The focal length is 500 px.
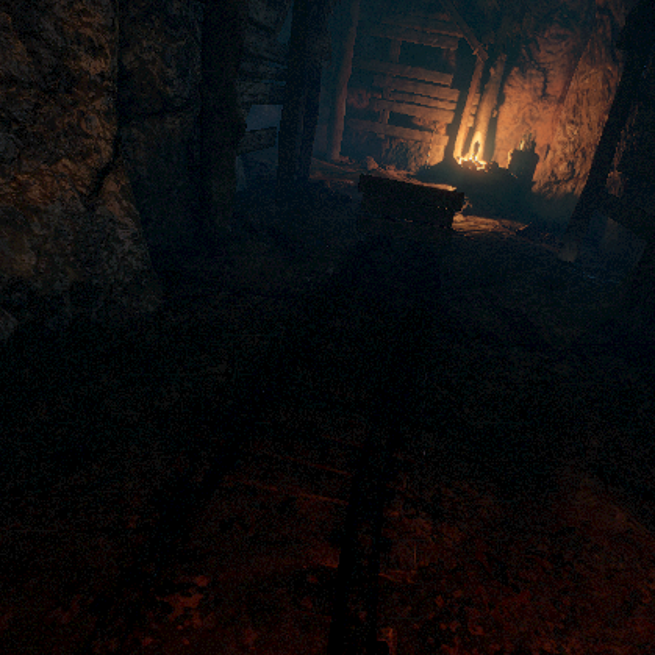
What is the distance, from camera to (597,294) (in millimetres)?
5647

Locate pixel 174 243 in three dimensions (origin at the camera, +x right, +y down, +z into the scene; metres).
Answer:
(-1.44, -0.81, 4.91)

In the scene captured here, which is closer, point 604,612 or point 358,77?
point 604,612

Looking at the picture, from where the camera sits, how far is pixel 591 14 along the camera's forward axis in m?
10.0

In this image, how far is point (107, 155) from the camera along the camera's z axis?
11.4 ft

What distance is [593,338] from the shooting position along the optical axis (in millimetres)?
4441

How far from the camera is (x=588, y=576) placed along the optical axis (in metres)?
2.08

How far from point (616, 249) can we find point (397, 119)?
731 centimetres

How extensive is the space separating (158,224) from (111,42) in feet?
5.38

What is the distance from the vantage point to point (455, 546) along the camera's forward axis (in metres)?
2.12

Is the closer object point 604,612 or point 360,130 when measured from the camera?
point 604,612

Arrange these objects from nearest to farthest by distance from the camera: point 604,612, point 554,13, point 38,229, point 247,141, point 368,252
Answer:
point 604,612
point 38,229
point 368,252
point 247,141
point 554,13

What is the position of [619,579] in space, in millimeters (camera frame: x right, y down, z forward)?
(1251, 1072, 2042)

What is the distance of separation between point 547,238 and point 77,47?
7332 mm

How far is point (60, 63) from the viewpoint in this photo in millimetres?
3098

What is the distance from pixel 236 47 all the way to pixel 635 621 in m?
4.63

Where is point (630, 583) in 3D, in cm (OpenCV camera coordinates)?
(128, 107, 200)

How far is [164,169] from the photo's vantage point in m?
4.66

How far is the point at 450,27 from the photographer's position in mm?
11019

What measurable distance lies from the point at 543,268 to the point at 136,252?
16.3ft

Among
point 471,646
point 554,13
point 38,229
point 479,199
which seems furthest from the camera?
point 554,13

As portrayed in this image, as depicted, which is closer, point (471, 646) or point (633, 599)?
point (471, 646)

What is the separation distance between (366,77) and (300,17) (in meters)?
6.46
